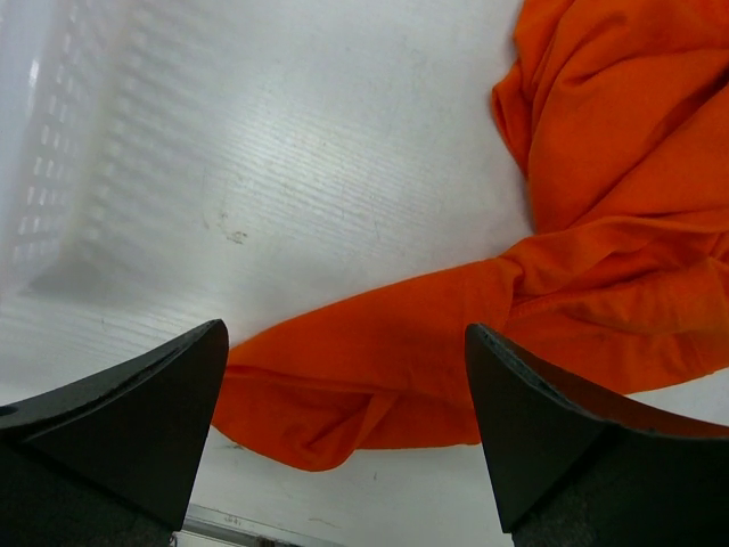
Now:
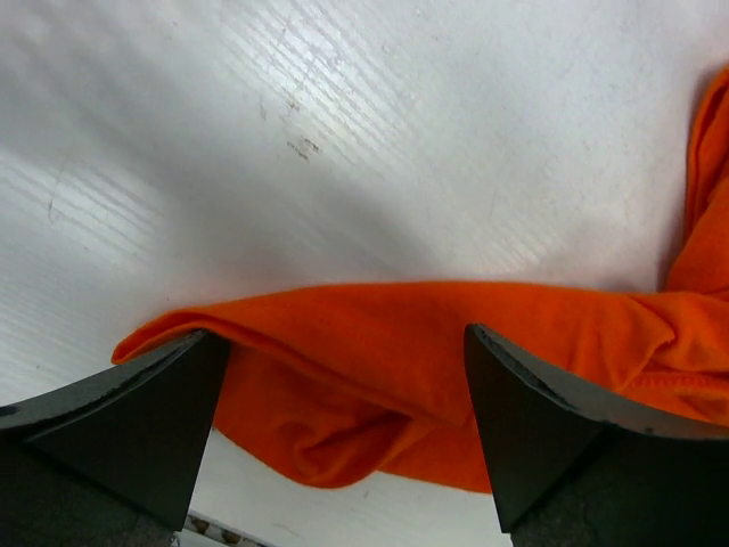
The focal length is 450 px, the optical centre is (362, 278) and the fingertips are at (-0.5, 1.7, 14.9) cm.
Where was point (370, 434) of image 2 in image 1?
[352, 420]
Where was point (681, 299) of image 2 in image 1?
[521, 243]
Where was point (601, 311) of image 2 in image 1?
[477, 273]
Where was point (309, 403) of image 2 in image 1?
[301, 408]
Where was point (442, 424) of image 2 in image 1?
[393, 393]
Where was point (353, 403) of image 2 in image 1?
[331, 399]
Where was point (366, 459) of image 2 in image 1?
[350, 438]
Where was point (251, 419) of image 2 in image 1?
[264, 432]
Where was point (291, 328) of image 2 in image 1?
[265, 355]
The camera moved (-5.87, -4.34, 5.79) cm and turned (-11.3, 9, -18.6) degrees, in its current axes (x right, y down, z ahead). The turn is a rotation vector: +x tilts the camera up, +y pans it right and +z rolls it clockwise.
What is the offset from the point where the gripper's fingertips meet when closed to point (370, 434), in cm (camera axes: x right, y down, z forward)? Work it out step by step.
Same point in image 1: (352, 420)
Lens distortion: small
Corrected for the turn = (352, 420) rotated by (11.3, -9, 18.6) degrees = (253, 309)
Disparity in y = 309 - 434 = -125 px
Pixels from centre = 309 - 278 = 31 px
Depth = (focal length * move down - pixels from centre * move ahead) / disparity = (450 * (-4.34) - 31 * 5.79) / (-125) = (-1953 - 179.49) / (-125) = -2132.49 / (-125) = 17.1 cm
Right of the camera = (x - centre x) * depth / focal length = (370 - 362) * 17.1 / 450 = 0.3 cm
Down from the camera = (y - centre y) * depth / focal length = (434 - 278) * 17.1 / 450 = 5.9 cm
From the fingertips = (right, down, depth) - fingertips = (0.3, 5.9, 17.1) - (-0.5, 1.7, 14.9) = (0.8, 4.2, 2.2) cm
If I closed now, would that point be between the fingertips? no
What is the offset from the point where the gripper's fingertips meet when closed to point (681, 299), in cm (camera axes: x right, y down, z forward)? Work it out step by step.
Same point in image 1: (521, 243)
Lens distortion: small
Corrected for the turn = (521, 243) rotated by (11.3, -9, 18.6) degrees = (466, 197)
Disparity in x = 466 - 681 = -215 px
Pixels from centre = 466 - 362 = 104 px
Depth = (focal length * move right - pixels from centre * move ahead) / disparity = (450 * (-5.87) - 104 * 5.79) / (-215) = (-2641.5 - 602.16) / (-215) = -3243.66 / (-215) = 15.1 cm
Right of the camera: about 10.9 cm
Down from the camera: about 0.7 cm
From the fingertips = (right, down, depth) - fingertips = (10.9, 0.7, 15.1) - (-0.5, 1.7, 14.9) = (11.4, -1.0, 0.2) cm
If I closed now, would that point be between the fingertips? no
